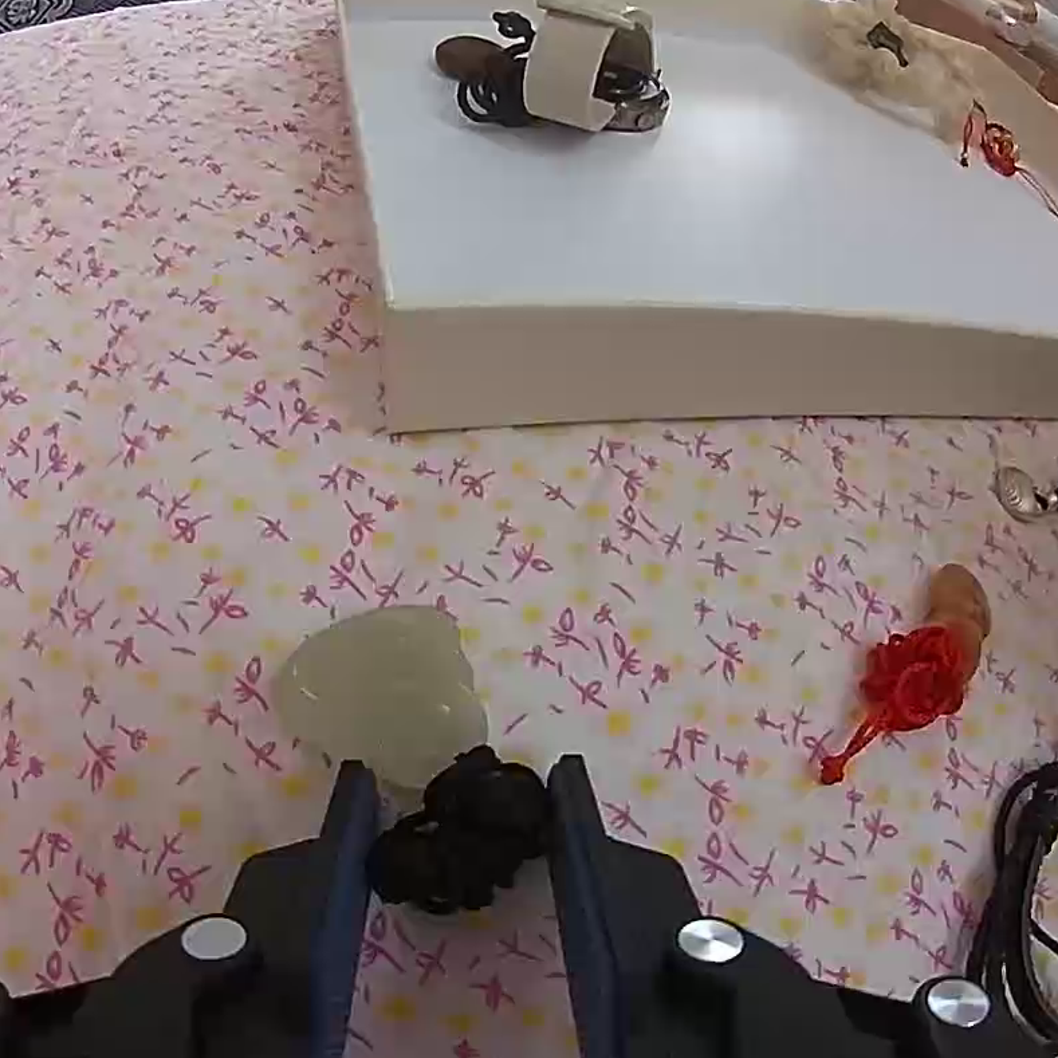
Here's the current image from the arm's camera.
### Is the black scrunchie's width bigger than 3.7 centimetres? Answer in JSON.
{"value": false}

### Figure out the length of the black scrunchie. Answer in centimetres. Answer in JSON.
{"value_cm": 2.8}

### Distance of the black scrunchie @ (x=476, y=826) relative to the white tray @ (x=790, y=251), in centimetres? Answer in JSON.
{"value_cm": 19.3}

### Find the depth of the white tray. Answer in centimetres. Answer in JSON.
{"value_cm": 21.8}

